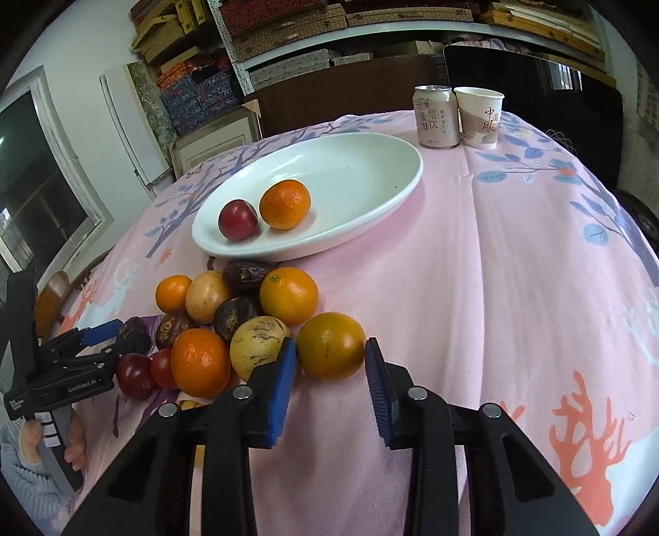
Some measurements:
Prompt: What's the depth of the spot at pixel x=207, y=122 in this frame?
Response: Approx. 110.9 cm

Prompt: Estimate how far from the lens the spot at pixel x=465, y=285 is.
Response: Approx. 15.2 cm

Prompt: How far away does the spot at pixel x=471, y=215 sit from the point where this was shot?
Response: Approx. 19.4 cm

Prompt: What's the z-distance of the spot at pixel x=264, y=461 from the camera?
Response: Approx. 11.2 cm

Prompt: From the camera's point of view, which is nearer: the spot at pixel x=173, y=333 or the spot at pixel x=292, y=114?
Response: The spot at pixel x=173, y=333

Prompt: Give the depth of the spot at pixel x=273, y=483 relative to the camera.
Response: Approx. 10.2 cm

